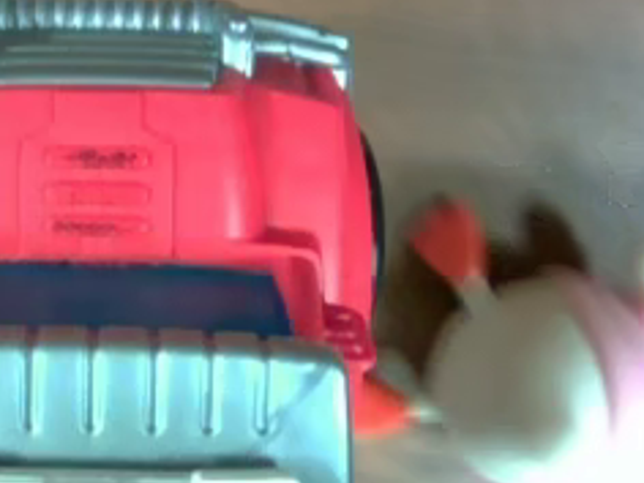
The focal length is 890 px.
For this photo, is the spot at x=47, y=77 or the spot at x=522, y=432 closer to the camera? Reply in plain English. Between the spot at x=47, y=77 and the spot at x=522, y=432, the lens is nearest to the spot at x=47, y=77.
what is the distance from camera to the spot at x=563, y=135 minus the distance to the spot at x=154, y=369
Reply in plain English. The spot at x=563, y=135 sits deeper in the scene than the spot at x=154, y=369, by 17.2 cm.
In terms of distance from the camera, does the spot at x=517, y=121 exceed the spot at x=353, y=148? Yes or no? Yes.
